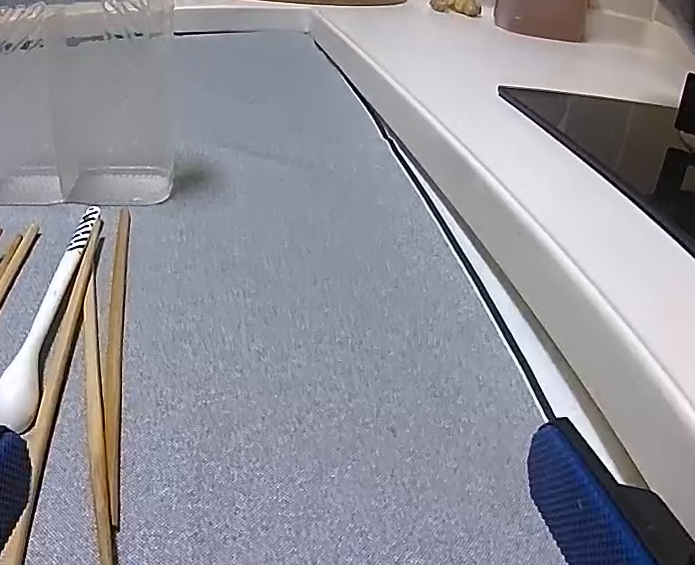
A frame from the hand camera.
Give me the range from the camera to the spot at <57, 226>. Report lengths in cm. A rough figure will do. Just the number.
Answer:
37
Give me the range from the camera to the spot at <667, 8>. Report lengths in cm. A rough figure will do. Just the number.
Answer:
43
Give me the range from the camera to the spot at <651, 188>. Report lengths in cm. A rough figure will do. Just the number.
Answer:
37
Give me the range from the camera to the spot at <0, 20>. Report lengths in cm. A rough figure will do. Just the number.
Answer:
31
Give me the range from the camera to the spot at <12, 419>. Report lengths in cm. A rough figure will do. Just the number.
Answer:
23
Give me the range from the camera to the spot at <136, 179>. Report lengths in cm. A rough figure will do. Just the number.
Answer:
40
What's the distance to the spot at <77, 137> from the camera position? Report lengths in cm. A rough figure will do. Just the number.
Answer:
37
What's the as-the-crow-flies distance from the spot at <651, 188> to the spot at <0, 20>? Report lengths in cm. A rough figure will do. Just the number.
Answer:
44
